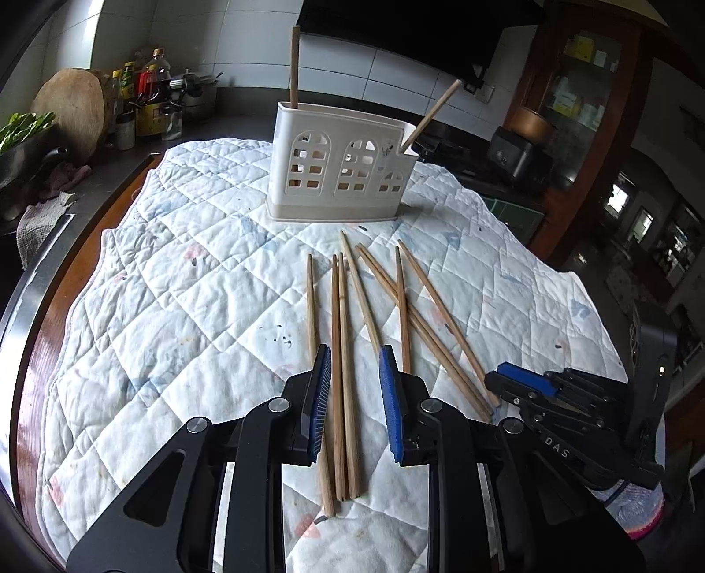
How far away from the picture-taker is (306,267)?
27.9cm

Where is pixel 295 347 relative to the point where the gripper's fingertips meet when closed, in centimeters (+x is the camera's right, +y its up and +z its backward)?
(-4.7, -1.5, -7.8)

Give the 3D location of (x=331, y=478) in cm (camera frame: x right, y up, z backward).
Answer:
(-1.5, -12.4, -14.3)

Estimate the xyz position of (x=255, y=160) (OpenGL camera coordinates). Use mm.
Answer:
(-195, 242, -467)

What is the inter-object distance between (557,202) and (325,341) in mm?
1343

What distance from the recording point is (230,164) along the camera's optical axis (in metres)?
0.435

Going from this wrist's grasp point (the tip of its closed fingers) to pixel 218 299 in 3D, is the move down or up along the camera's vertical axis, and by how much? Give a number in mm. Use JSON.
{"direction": "up", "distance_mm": 21}

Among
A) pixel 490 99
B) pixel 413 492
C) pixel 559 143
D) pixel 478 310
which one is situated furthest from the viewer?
pixel 490 99

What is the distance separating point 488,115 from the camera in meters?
1.154

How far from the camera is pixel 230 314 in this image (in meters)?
0.215

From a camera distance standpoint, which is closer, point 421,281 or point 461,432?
point 461,432

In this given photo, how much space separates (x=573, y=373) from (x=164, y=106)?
991 millimetres

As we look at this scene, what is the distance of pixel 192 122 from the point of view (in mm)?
702

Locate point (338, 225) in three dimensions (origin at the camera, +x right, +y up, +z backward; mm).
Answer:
(-22, 77, -347)

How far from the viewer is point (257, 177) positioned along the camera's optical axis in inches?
16.03

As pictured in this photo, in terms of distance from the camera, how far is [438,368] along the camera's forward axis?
227mm

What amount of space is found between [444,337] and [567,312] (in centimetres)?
27.6

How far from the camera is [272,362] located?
0.636 ft

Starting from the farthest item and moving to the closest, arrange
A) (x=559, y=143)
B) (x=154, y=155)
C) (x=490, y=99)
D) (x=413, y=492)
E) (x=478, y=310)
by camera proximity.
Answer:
(x=490, y=99)
(x=559, y=143)
(x=154, y=155)
(x=478, y=310)
(x=413, y=492)

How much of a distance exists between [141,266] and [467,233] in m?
0.486

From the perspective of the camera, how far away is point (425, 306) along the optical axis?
279 mm

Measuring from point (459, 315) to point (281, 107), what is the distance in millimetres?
299

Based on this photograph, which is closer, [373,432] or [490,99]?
[373,432]

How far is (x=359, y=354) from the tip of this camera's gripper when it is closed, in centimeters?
9.1

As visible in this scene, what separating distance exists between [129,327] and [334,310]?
189 mm

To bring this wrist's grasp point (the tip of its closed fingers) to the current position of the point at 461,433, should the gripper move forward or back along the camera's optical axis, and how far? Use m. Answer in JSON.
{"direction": "back", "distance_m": 0.068}

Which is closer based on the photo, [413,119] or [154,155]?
[154,155]
